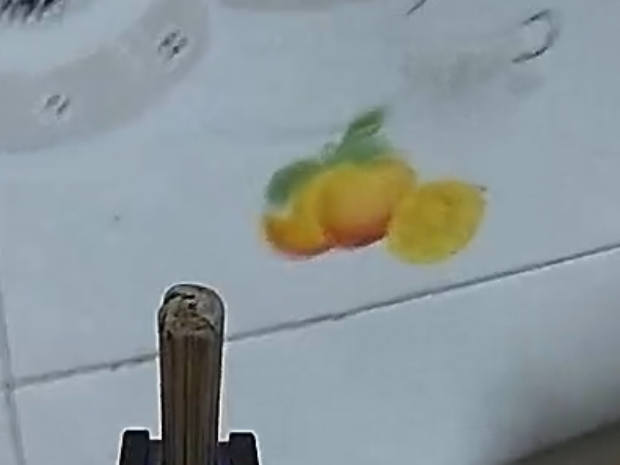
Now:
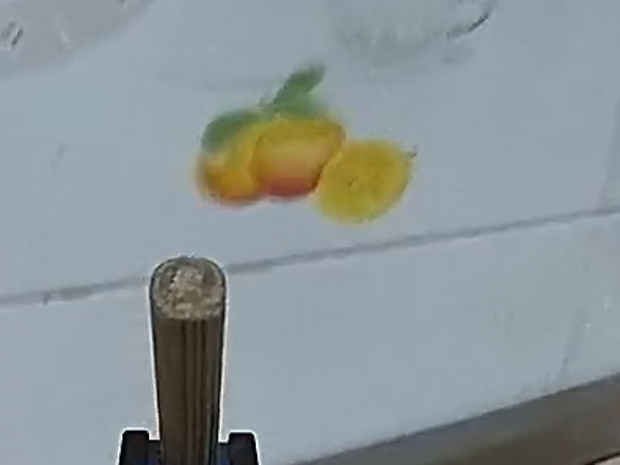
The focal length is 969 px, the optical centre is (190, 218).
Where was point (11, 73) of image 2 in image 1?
[60, 143]
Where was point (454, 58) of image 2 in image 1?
[521, 87]
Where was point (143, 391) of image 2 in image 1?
hidden
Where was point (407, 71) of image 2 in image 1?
[473, 105]
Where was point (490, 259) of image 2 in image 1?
[569, 288]
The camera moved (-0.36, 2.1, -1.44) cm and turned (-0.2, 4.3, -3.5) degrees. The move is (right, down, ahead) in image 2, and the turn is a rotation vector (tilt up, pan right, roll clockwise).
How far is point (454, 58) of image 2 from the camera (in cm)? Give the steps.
Same point in image 1: (521, 87)
Lens distortion: too large to triangulate
Depth by eye ≈ 39.6 cm
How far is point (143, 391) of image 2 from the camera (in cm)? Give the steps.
Same point in image 1: hidden, so can't triangulate
Depth by eye ≈ 40.4 cm
